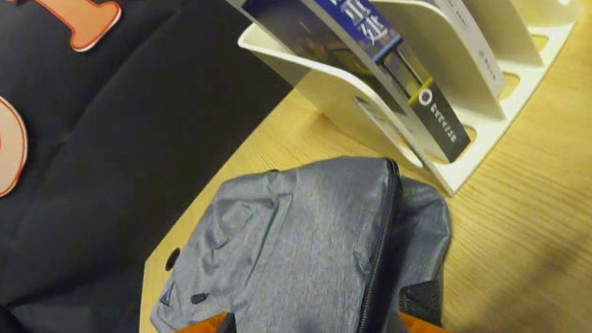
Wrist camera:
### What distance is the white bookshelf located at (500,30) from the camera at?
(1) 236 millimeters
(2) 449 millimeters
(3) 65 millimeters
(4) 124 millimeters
1

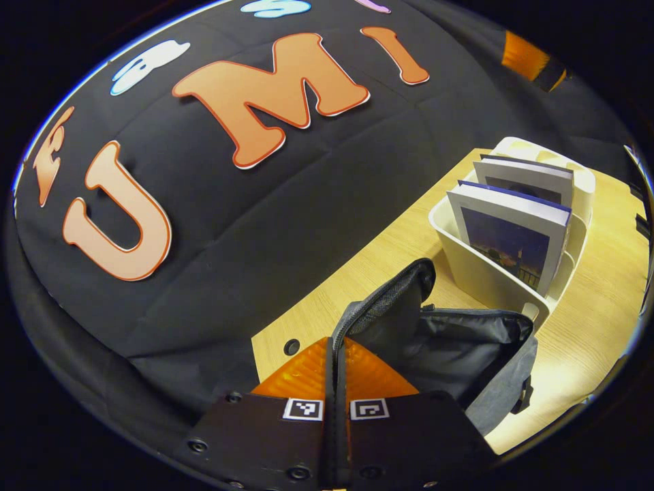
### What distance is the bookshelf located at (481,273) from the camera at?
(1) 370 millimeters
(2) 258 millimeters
2

